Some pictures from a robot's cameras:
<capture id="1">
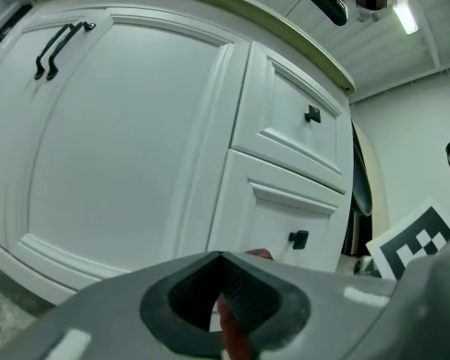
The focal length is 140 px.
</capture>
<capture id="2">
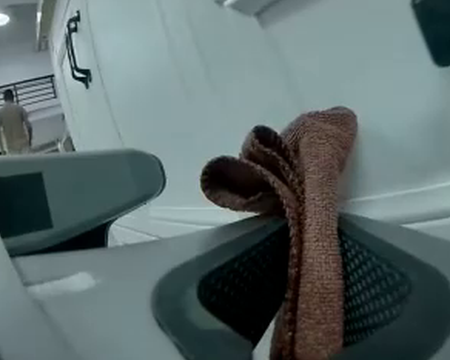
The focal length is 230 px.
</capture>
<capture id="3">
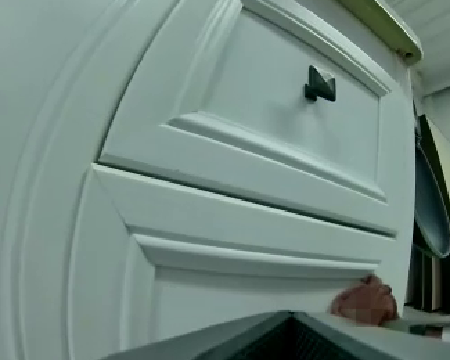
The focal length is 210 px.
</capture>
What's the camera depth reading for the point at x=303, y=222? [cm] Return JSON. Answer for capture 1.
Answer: {"result_cm": 21.7}
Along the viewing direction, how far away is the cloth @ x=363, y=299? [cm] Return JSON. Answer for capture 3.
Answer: {"result_cm": 13.7}
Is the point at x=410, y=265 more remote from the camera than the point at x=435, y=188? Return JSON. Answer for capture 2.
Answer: {"result": false}
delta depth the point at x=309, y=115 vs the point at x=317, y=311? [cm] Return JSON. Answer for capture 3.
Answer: {"result_cm": 3.3}
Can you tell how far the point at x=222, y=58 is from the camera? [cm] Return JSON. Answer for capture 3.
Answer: {"result_cm": 16.3}
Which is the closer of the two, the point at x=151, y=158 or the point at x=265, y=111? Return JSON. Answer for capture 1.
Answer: {"result": "point at x=151, y=158"}
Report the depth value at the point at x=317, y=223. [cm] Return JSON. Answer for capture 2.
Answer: {"result_cm": 8.9}
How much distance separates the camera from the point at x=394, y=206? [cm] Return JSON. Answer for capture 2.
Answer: {"result_cm": 10.7}
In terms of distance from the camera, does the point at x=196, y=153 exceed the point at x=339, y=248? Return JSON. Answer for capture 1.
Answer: {"result": false}
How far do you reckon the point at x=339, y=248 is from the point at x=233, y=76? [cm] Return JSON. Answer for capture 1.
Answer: {"result_cm": 42.5}
